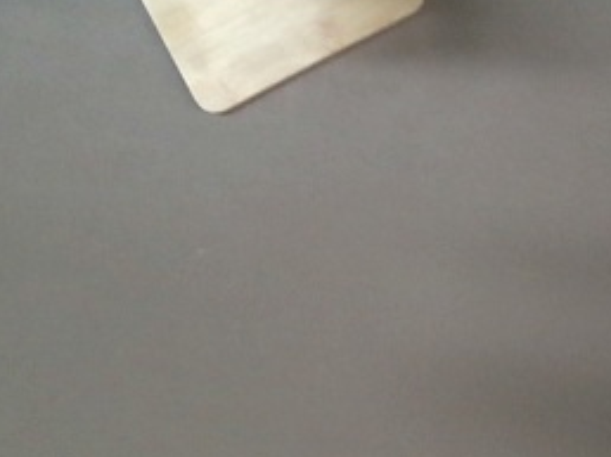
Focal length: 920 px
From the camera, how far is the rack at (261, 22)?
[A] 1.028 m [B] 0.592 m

B

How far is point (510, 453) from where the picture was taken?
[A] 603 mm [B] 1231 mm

A

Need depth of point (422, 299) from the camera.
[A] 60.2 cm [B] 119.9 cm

A

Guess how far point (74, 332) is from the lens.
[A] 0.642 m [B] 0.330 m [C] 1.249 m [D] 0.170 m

A

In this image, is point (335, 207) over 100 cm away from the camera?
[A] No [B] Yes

A

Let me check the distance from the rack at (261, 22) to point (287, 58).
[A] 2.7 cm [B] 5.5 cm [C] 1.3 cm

A

